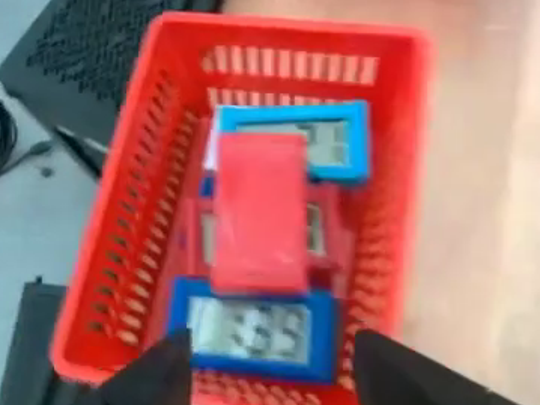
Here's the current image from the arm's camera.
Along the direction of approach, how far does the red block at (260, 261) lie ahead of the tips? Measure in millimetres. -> ~59mm.
